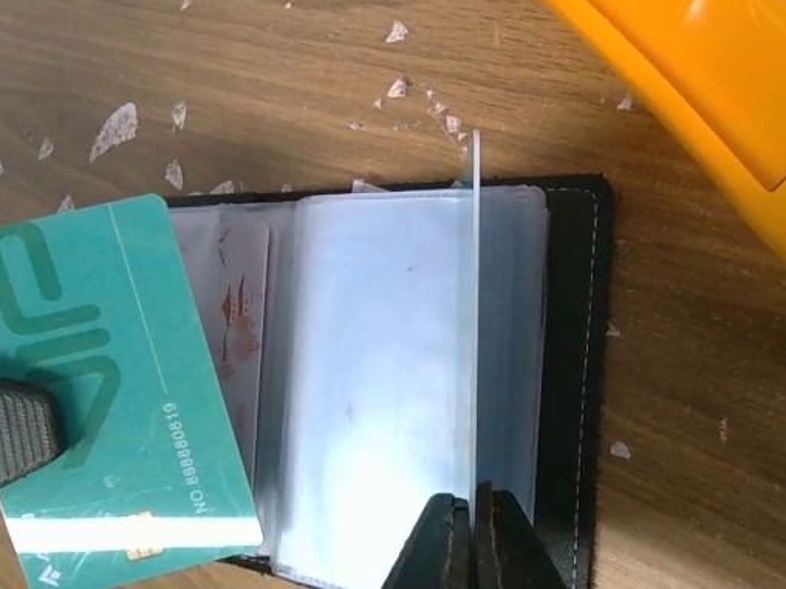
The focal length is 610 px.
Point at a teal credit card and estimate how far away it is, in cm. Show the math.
Location: (84, 313)
Endpoints: (52, 216), (146, 577)
Size in pixels = √((146 − 52)² + (577 − 216)²) = 373 px
True size ≈ 8.4 cm
Depth = focal length × true size ÷ size in pixels = 610 × 8.4 ÷ 373 = 13.7 cm
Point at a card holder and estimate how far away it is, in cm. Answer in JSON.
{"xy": [562, 402], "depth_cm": 13.0}
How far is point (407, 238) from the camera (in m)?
0.137
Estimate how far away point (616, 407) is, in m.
0.128
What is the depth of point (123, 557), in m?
0.138
